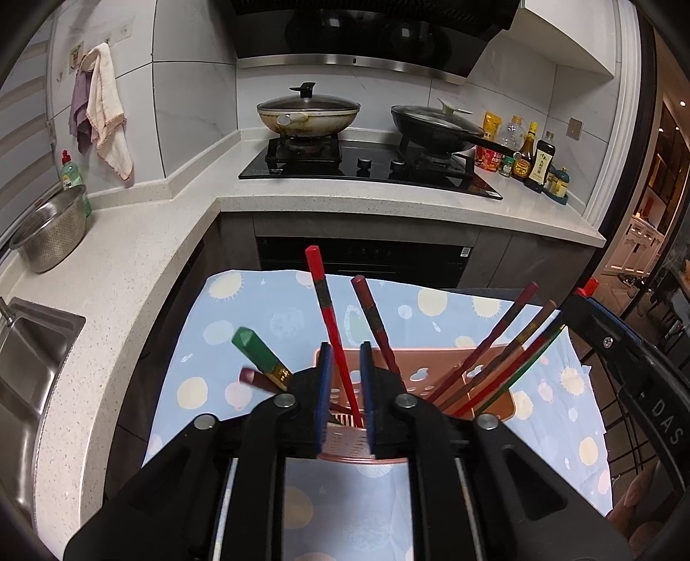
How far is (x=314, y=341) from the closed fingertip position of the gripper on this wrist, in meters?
0.24

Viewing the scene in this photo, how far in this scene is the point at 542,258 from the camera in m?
0.72

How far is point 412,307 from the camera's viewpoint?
0.41 metres

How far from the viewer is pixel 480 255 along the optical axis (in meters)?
0.71

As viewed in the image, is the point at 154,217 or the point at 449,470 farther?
the point at 154,217

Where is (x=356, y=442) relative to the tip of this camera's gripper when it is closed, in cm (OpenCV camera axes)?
(0.9, 9.1, 4.6)

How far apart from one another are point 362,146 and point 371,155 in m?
0.12

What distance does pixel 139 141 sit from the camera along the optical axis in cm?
42.4

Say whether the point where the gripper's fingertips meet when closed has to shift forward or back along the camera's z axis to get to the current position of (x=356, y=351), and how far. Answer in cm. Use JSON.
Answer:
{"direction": "forward", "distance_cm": 6.3}

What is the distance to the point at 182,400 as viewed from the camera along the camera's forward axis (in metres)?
0.26

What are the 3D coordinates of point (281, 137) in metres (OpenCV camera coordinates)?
(-0.196, -0.433, 0.711)

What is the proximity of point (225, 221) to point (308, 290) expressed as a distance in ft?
1.14

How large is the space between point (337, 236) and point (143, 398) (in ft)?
1.79

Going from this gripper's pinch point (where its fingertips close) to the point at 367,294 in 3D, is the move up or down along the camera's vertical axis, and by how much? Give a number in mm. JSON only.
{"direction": "up", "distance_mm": 26}

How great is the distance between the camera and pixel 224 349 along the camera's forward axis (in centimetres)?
32.8

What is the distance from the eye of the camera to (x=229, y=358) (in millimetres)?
320

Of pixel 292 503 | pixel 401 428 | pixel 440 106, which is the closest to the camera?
pixel 401 428

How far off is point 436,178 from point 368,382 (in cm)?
75.3

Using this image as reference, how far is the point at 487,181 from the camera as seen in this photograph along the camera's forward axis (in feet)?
2.67

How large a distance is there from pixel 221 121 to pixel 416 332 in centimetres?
94.1

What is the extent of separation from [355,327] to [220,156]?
786mm

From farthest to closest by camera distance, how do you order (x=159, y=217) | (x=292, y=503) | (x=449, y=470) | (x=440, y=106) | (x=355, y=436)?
1. (x=440, y=106)
2. (x=159, y=217)
3. (x=292, y=503)
4. (x=355, y=436)
5. (x=449, y=470)

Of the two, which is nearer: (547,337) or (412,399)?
(412,399)

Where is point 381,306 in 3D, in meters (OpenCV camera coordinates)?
(0.055, 0.041, 0.407)

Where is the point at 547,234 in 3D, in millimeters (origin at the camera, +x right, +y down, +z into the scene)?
(624, -141, 640)

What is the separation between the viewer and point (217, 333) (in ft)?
1.14

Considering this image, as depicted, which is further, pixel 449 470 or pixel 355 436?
pixel 355 436
